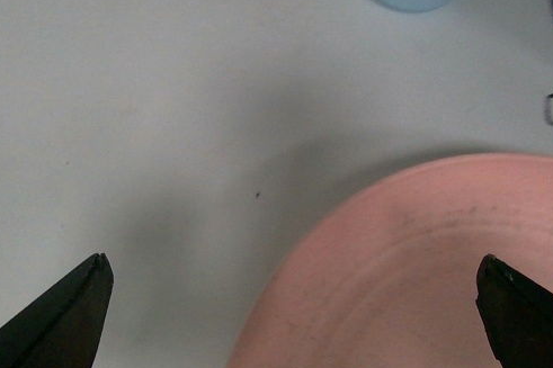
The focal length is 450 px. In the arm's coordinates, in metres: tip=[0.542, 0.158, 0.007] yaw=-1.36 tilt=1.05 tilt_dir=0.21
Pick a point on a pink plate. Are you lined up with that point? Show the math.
Pink plate: at (363, 334)
Where the gripper would land, going straight down: (264, 315)
Error right in the image ≈ 0.038 m
Error up in the image ≈ -0.003 m
Image right, in the arm's axes = (cos(yaw), sin(yaw)) = (cos(-1.36), sin(-1.36)) = (0.209, -0.978)
Image up, in the arm's axes = (-sin(yaw), cos(yaw)) = (0.978, 0.209)
Move = error right · image right + error up · image up = 0.038 · (0.209, -0.978) + (-0.003) · (0.978, 0.209) = (0.005, -0.038) m
Goal = tip + move = (0.542, 0.158) + (0.005, -0.038) = (0.547, 0.120) m
Length of the move = √(0.005² + (-0.038)²) = 0.038 m
Lined up (within 0.02 m)? 0.038 ≥ 0.02, so no
